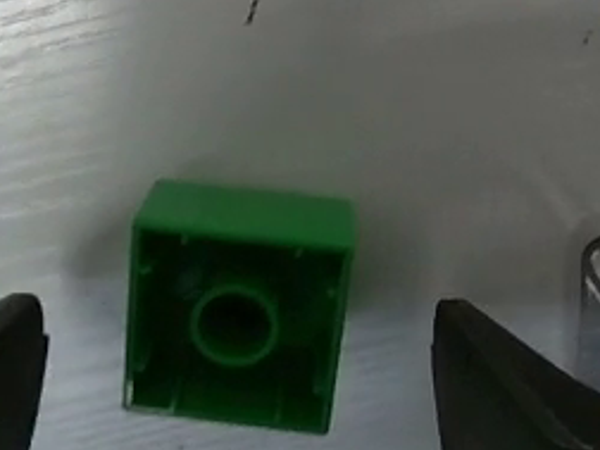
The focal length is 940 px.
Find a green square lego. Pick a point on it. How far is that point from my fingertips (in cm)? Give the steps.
Where the fingertips would meet: pixel (234, 320), depth ~ 14.9 cm
Green square lego: pixel (236, 267), depth ~ 13.8 cm
Ahead = object depth - fingertip depth = 13.8 - 14.9 = -1.1 cm
Right of the fingertips ~ 0.1 cm
Down from the fingertips ~ -0.9 cm
Straight-line distance = sqrt(ahead**2 + right**2 + down**2) = sqrt((-1.1)**2 + 0.1**2 + (-0.9)**2) = 1.4 cm
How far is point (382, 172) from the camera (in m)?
0.15
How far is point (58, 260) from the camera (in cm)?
16.0
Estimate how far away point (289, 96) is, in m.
0.15
